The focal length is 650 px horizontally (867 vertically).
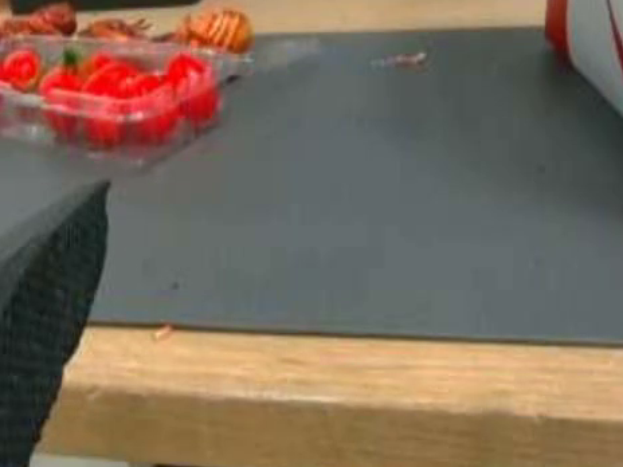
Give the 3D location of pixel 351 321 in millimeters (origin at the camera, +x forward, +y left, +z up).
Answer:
(218, -13, -22)

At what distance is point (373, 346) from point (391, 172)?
0.395 feet

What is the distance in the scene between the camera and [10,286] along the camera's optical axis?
8.9cm

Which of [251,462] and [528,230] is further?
[528,230]

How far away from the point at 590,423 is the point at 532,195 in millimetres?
124

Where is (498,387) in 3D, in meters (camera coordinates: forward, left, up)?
(0.188, -0.054, -0.033)

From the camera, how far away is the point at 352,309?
0.736ft

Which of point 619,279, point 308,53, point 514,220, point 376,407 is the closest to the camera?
point 376,407

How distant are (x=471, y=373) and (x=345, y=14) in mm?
504

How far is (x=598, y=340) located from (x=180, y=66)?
0.263 meters

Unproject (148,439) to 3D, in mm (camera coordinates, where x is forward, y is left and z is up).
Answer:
(206, 50, -48)

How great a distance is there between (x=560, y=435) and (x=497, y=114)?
0.223 m

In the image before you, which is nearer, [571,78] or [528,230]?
[528,230]

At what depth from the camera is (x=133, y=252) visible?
26.9 cm

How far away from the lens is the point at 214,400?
197 millimetres

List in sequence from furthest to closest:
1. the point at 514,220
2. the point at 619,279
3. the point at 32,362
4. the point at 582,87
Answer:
the point at 582,87 → the point at 514,220 → the point at 619,279 → the point at 32,362

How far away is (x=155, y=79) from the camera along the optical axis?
0.374 metres

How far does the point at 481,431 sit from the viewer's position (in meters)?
0.181

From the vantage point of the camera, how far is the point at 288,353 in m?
0.210

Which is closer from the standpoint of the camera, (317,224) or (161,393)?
(161,393)

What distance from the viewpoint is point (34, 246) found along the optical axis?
0.096 m

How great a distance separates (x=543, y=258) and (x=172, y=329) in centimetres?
13.5

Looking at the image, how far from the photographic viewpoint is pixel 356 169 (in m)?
0.323
